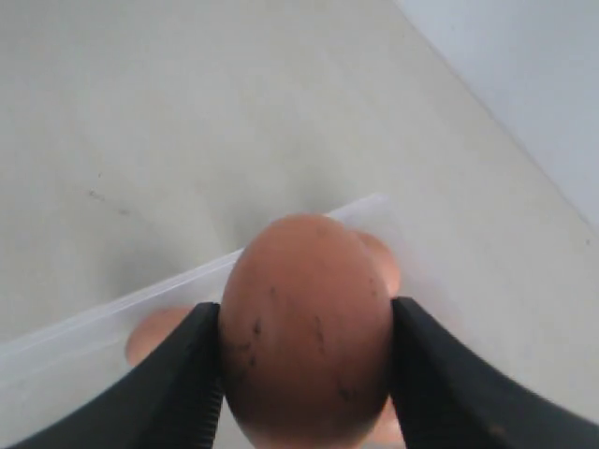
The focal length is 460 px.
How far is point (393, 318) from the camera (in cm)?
10.6
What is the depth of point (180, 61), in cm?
40.9
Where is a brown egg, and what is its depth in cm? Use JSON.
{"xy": [304, 320], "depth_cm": 8.7}
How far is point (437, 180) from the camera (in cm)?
39.9
